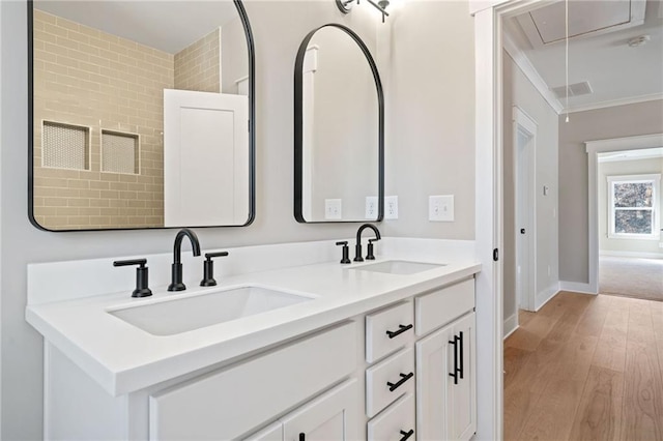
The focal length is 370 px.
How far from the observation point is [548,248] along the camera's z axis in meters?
4.63

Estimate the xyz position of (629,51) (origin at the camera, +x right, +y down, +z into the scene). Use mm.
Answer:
(2705, -1538, 3326)

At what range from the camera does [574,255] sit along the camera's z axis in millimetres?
4980

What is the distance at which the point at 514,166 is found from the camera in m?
3.28

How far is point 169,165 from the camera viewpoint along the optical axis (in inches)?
44.3

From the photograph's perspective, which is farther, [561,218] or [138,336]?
[561,218]

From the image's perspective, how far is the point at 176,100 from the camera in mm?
1139

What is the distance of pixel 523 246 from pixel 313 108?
10.8 ft

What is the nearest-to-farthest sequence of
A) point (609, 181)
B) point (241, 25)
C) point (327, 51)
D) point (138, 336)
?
point (138, 336), point (241, 25), point (327, 51), point (609, 181)

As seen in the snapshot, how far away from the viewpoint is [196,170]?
120 centimetres

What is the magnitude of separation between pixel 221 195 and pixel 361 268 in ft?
2.17

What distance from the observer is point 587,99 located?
4668 mm

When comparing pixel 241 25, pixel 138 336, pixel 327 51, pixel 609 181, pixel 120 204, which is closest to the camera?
pixel 138 336

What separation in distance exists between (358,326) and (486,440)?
3.62 feet

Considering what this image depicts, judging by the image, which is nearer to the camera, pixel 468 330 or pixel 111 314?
pixel 111 314

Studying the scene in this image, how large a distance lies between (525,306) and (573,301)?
2.88 ft

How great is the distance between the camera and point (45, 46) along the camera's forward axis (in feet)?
2.95

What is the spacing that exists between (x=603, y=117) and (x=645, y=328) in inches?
112

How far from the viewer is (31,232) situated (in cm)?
88

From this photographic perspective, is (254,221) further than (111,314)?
Yes

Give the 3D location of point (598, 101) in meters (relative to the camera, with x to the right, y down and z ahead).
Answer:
(3.45, -1.54, 4.74)

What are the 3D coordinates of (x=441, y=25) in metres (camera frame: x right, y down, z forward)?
(0.53, -0.93, 1.75)

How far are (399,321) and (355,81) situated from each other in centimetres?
126
